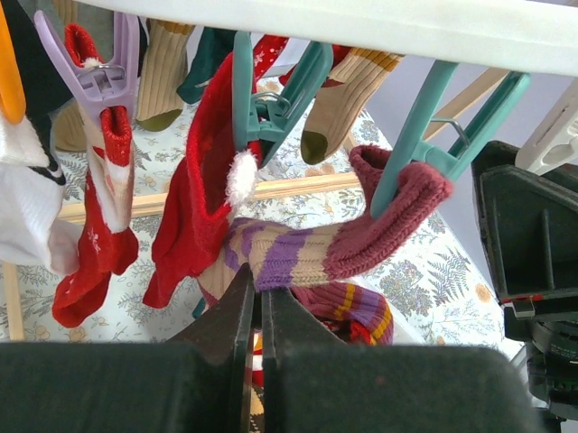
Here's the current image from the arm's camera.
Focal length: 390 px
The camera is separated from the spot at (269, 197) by 64.6 centimeters.
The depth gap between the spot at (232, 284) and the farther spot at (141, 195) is 42.6 centimeters.
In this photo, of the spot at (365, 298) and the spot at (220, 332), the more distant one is the spot at (365, 298).
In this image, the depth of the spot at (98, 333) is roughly 44.2 centimeters.
